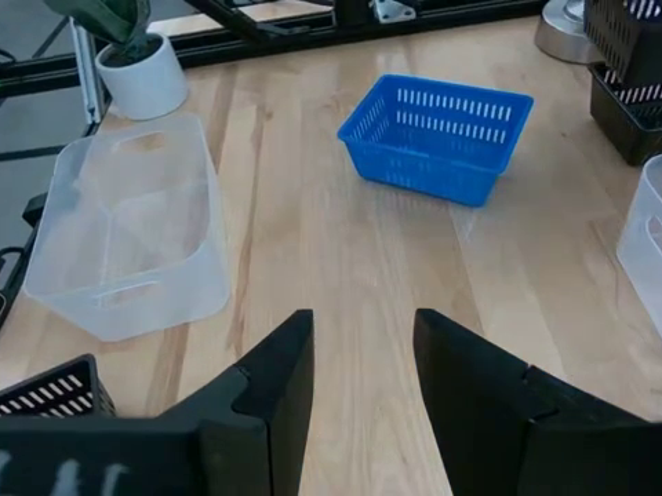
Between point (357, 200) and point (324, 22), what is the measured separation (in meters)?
0.361

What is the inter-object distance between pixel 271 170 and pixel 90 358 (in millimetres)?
262

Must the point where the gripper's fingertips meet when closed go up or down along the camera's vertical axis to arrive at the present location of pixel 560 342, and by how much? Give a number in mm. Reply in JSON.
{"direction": "down", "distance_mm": 48}

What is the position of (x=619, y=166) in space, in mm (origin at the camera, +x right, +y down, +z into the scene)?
(268, -76, 420)

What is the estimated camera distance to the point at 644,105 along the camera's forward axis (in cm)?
46.3

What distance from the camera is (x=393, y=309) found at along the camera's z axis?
0.354m

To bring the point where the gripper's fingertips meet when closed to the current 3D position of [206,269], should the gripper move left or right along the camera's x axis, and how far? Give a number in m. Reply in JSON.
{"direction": "left", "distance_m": 0.100}

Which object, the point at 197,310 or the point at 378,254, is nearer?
the point at 197,310

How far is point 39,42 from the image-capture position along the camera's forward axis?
2761 millimetres

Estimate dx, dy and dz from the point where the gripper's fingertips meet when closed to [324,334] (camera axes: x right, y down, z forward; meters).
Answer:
(-0.013, 0.048, 0.238)

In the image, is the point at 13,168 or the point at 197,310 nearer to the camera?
the point at 197,310

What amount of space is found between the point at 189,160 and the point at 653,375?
46.9cm

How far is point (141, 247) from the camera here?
43.2cm

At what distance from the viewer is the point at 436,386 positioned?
8.9 cm

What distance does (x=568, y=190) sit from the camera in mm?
409

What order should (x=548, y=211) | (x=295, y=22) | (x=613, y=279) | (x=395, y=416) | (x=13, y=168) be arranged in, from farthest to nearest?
1. (x=13, y=168)
2. (x=295, y=22)
3. (x=548, y=211)
4. (x=613, y=279)
5. (x=395, y=416)

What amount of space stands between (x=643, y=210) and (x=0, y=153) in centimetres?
273.7

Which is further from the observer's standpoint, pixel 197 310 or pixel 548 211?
pixel 548 211

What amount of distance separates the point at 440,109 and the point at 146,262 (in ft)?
1.078

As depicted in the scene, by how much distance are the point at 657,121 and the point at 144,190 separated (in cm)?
53.6

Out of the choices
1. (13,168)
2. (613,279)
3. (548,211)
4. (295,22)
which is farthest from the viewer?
(13,168)

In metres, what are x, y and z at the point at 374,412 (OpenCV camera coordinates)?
(0.029, 0.112, 0.304)

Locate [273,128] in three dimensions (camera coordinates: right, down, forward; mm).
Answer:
(-68, -141, 528)

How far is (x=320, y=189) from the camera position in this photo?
17.79 inches

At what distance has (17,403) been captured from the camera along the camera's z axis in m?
0.297

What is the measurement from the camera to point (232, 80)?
2.017 feet

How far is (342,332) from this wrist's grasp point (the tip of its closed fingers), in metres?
0.241
